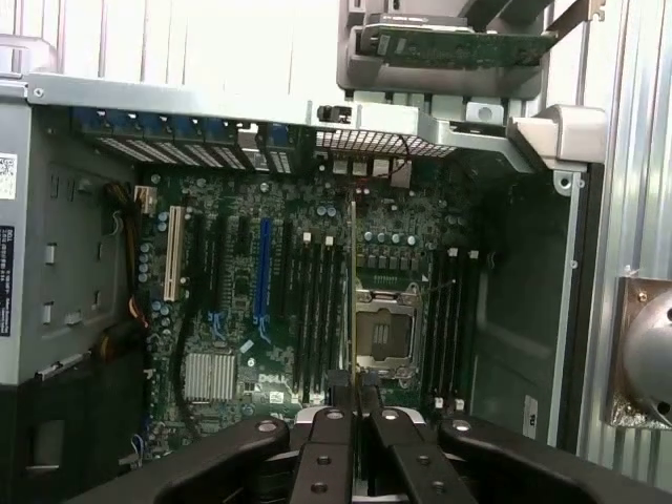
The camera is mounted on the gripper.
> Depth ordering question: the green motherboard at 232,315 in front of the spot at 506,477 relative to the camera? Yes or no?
No.
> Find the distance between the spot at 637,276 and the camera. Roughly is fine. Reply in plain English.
The depth is 43 cm.
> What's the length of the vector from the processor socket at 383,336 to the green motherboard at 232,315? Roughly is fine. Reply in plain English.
The distance is about 14 cm.
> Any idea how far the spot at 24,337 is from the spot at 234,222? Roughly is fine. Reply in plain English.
Somewhere around 19 cm.
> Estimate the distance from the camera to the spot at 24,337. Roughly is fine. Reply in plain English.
About 24 cm.
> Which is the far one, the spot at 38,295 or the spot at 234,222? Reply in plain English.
The spot at 234,222, I'd say.
